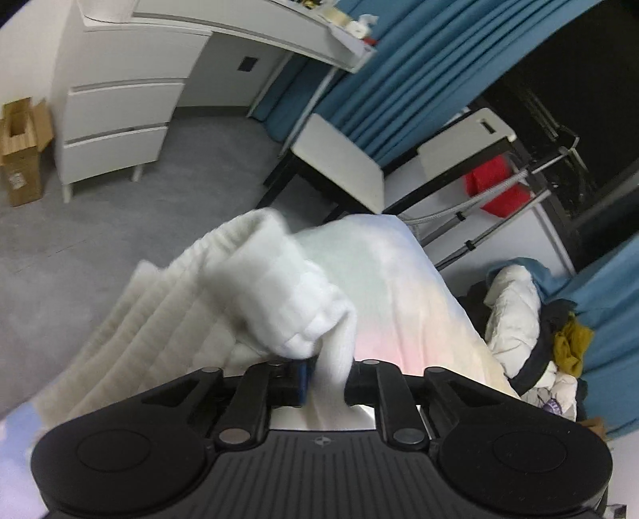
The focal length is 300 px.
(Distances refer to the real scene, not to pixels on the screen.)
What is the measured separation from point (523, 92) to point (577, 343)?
3.935 feet

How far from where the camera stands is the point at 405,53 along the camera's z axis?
3.636 ft

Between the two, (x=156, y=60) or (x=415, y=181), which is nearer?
(x=156, y=60)

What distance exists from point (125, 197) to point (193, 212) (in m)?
0.285

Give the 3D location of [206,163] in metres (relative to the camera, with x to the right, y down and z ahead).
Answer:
(-0.559, -0.522, 1.201)

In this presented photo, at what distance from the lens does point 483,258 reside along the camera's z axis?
1.327 meters

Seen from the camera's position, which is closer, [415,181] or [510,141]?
[510,141]

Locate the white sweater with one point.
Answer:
(276, 296)

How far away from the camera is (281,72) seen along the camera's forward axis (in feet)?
4.547

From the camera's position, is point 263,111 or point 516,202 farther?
point 263,111

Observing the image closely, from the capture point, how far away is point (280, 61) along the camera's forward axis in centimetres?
133.8

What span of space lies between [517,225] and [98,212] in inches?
69.05

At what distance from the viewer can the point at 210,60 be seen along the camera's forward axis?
104.1cm

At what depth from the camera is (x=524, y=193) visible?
1.066 m

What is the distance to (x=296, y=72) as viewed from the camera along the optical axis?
1.378 metres

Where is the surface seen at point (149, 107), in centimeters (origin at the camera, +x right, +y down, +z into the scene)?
(-55.8, -52.8, 68.3)

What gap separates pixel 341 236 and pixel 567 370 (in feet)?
3.733

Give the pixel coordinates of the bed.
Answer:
(399,296)

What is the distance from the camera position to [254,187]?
52.00 inches
